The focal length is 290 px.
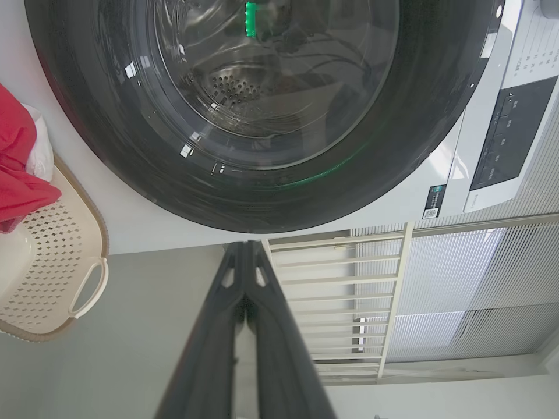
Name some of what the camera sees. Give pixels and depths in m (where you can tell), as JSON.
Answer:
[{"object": "door", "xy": [255, 105], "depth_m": 0.381}, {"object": "white railing", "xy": [338, 303]}]

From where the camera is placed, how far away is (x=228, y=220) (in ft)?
1.332

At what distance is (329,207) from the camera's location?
400 mm

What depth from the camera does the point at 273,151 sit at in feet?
1.303

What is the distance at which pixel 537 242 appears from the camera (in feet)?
4.049

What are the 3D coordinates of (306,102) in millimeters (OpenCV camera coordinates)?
(35, -140, 371)

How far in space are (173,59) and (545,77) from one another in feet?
1.509

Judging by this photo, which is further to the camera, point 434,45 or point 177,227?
point 177,227

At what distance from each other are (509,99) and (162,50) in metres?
0.437

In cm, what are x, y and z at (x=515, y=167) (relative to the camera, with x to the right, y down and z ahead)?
(34.7, -6.3, 44.5)

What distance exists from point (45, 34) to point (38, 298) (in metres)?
0.363

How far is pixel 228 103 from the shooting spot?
0.379 metres

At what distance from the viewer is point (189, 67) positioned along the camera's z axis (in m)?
0.347

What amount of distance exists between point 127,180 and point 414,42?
1.228 feet

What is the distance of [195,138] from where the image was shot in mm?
389

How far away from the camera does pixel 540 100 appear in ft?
1.243

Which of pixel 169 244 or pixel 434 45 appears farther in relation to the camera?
pixel 169 244

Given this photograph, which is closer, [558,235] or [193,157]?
[193,157]
